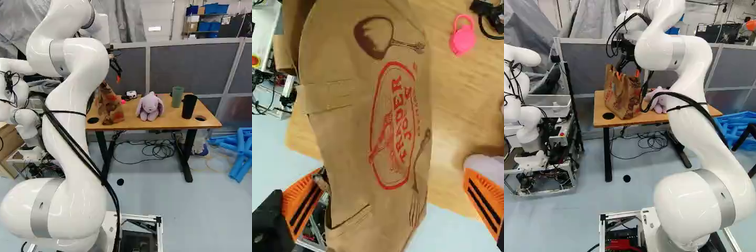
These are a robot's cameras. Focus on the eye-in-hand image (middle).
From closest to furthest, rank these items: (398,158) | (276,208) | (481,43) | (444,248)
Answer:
1. (276,208)
2. (398,158)
3. (481,43)
4. (444,248)

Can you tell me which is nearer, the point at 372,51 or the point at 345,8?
the point at 345,8

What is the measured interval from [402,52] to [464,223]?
142.1 cm

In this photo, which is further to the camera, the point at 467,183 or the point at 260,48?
the point at 260,48

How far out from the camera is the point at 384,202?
0.213m

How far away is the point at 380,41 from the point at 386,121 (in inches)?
3.68

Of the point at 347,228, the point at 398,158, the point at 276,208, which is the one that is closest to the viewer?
the point at 276,208

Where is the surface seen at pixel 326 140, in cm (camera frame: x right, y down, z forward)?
(-4.0, 1.2, 14.1)

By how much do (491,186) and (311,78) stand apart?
0.164 meters

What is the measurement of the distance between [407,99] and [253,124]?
1.297m

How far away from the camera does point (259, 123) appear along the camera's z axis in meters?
1.241

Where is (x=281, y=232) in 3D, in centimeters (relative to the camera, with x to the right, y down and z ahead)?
(-6.2, 6.9, 11.6)

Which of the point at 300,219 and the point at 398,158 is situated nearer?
the point at 300,219

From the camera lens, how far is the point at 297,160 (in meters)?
1.260

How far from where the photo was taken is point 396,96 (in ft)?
0.844

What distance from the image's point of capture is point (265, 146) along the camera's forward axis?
1.268 m

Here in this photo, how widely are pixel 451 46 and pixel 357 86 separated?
1.068ft

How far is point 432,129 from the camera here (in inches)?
17.04

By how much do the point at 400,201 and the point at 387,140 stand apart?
9.1 cm

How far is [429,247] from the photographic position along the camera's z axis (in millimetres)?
1280

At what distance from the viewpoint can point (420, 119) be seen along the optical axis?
359mm

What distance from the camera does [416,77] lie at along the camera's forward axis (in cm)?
30.8

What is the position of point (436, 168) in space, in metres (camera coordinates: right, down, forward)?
(0.158, 0.114, 0.449)
